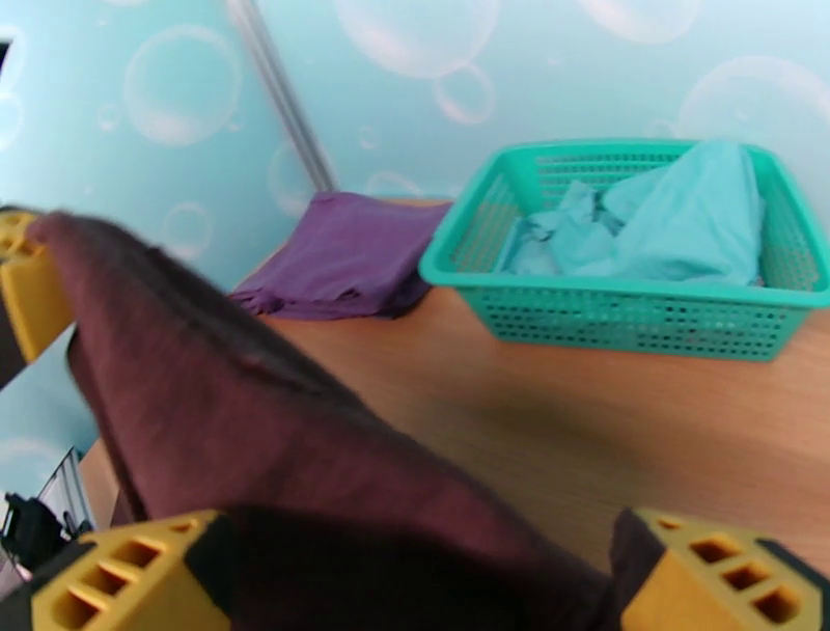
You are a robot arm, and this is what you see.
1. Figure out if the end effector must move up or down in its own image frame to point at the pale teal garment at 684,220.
up
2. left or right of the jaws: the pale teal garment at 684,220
right
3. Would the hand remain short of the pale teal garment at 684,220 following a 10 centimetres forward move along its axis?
yes
